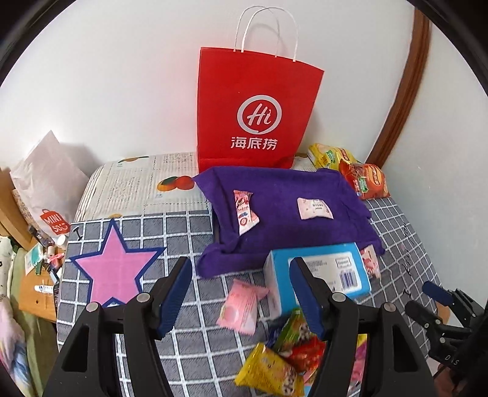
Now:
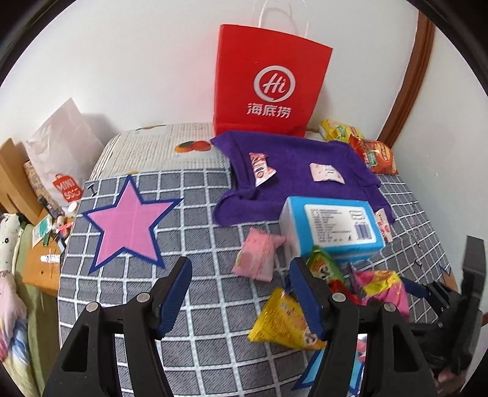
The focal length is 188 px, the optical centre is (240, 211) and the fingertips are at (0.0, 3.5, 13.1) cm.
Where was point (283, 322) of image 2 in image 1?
[264, 374]
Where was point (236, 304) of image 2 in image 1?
[222, 353]
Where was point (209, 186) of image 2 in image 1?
[192, 232]
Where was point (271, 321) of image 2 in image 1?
[253, 371]
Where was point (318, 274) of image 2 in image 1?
[298, 333]
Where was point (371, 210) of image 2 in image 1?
[358, 253]
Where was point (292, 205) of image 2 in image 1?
[275, 260]
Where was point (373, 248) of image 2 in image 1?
[358, 295]
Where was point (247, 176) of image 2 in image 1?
[231, 221]
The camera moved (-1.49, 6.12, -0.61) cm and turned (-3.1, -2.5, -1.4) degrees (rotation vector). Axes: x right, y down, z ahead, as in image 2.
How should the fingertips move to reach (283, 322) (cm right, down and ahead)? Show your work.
Match in image 1: (264, 374)
Lens distortion: too large to triangulate
Depth ~ 16.6 cm
Right of the camera ~ 4.5 cm
Down from the camera ~ 11.4 cm
From the fingertips = (right, down, depth) - fingertips = (4.5, 11.4, 16.6) - (0.0, 3.5, 13.1) = (4.5, 7.9, 3.5) cm
Would closing now pinch that exact spot? no
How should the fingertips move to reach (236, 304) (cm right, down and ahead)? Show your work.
Match in image 1: (222, 353)
Lens distortion: too large to triangulate
Depth ~ 21.2 cm
Right of the camera ~ -0.4 cm
Down from the camera ~ 11.4 cm
From the fingertips = (right, down, depth) - fingertips = (-0.4, 11.4, 21.2) - (0.0, 3.5, 13.1) = (-0.4, 7.9, 8.1) cm
Would closing now pinch that exact spot? no
